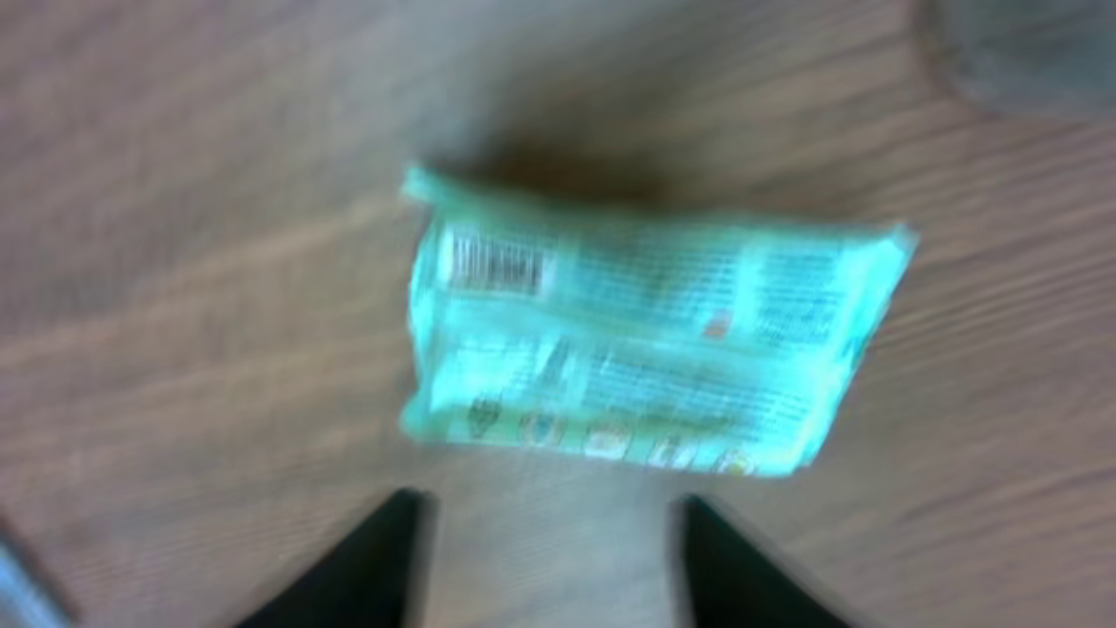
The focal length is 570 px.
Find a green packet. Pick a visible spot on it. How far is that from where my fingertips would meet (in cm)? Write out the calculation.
Where the fingertips would meet: pixel (551, 519), depth ≈ 9.5 cm
Green packet: pixel (637, 341), depth ≈ 14.8 cm
Ahead = object depth - fingertip depth = 14.8 - 9.5 = 5.3 cm
Right of the fingertips ≈ 2.2 cm
Down from the fingertips ≈ -2.7 cm
Total distance = sqrt(ahead^2 + right^2 + down^2) = sqrt(5.3^2 + 2.2^2 + (-2.7)^2) = 6.3 cm
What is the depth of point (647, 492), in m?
0.200
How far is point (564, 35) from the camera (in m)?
0.142
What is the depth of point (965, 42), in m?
0.141
